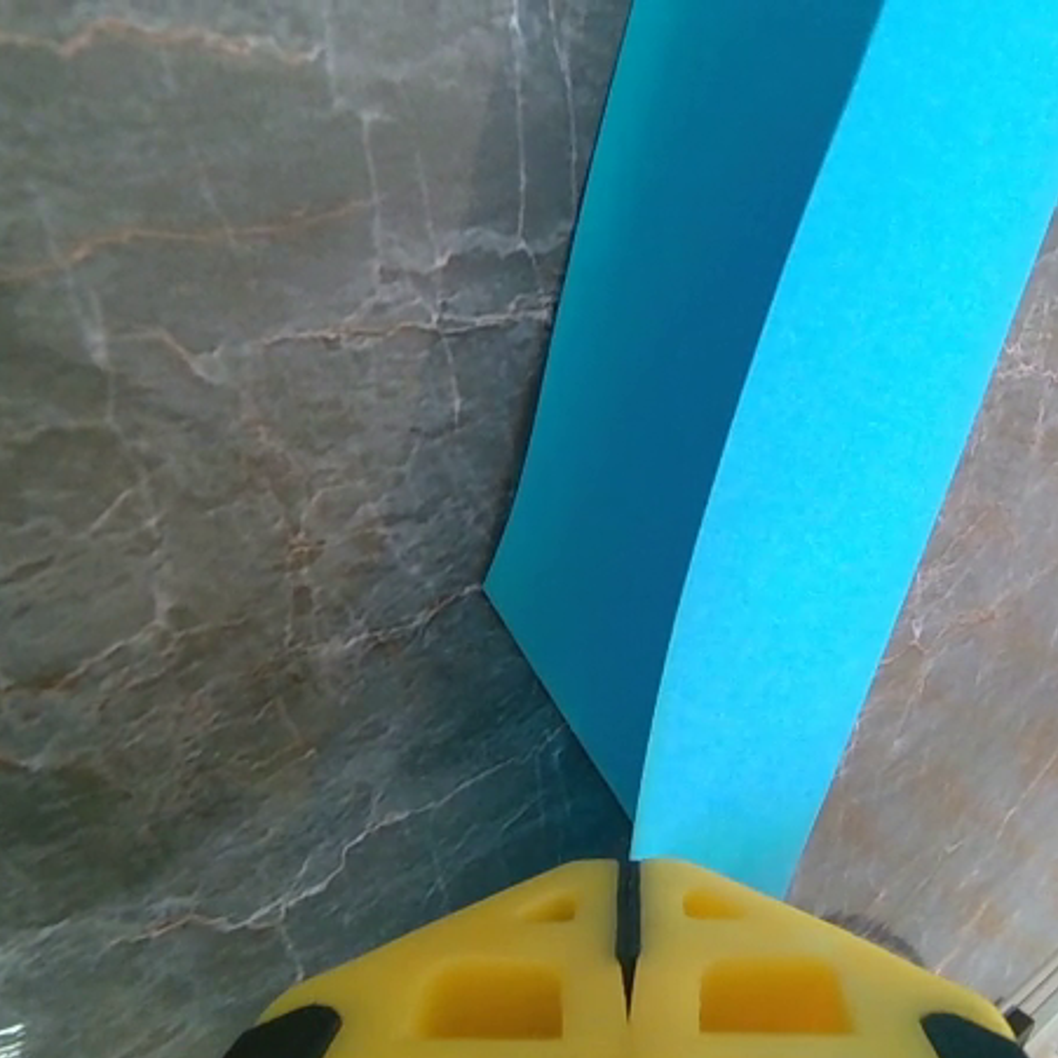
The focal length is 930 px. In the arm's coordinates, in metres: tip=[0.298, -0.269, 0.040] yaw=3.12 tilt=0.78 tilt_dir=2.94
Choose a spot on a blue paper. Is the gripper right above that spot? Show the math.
Blue paper: pixel (822, 198)
Going straight down, the gripper lands at: (466, 767)
Error right in the picture ~ 0.029 m
Error up in the picture ~ 0.064 m
Picture right, in the arm's axes = (cos(yaw), sin(yaw)) = (cos(3.12), sin(3.12)) = (-1.000, 0.022)
Picture up, in the arm's axes = (-sin(yaw), cos(yaw)) = (-0.022, -1.000)
Move = error right * picture right + error up * picture up = 0.029 * (-1.000, 0.022) + 0.064 * (-0.022, -1.000) = (-0.030, -0.063) m
Target = tip + move = (0.298, -0.269) + (-0.030, -0.063) = (0.268, -0.332) m
Distance to move = sqrt((-0.030)**2 + (-0.063)**2) = 0.070 m
Lined up (within 0.02 m)? 0.070 >= 0.02, so no
